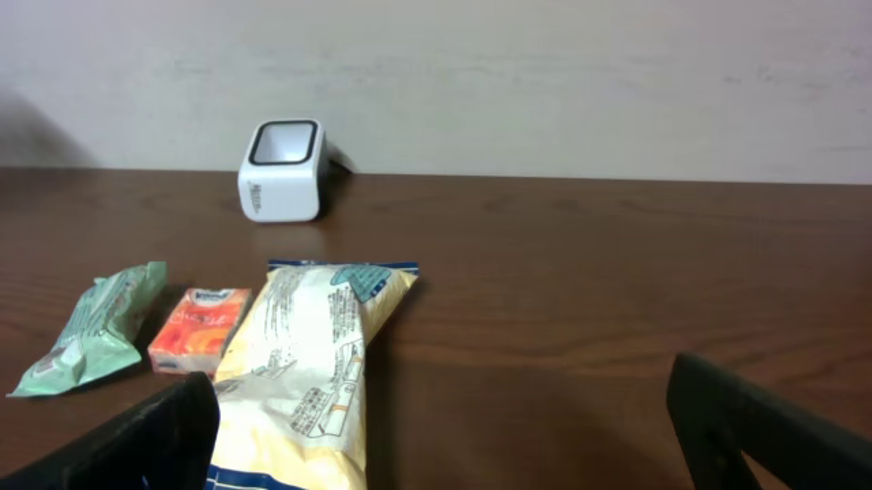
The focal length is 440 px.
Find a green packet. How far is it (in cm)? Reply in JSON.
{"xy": [91, 351], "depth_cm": 29.6}
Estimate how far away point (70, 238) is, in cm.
48.1
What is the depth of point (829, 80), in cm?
49.6
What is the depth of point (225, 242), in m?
0.468
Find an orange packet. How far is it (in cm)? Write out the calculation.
Pixel: (185, 349)
Endpoints: (174, 372), (217, 290)
Span in pixels = √((217 − 174)² + (372 − 290)²) = 93 px
Real span ≈ 6.9 cm
Depth = focal length × real span / span in pixels = 440 × 6.9 / 93 = 32.6 cm
